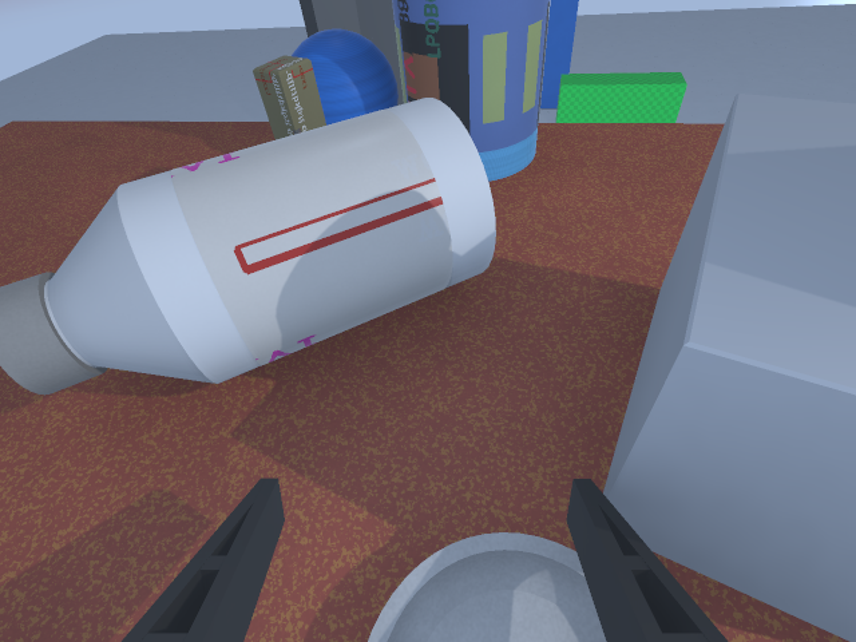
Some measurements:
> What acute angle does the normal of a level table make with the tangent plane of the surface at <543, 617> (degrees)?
90
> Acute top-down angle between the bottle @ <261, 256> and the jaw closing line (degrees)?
28
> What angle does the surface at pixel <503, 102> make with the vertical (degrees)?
0
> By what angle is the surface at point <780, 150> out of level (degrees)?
0
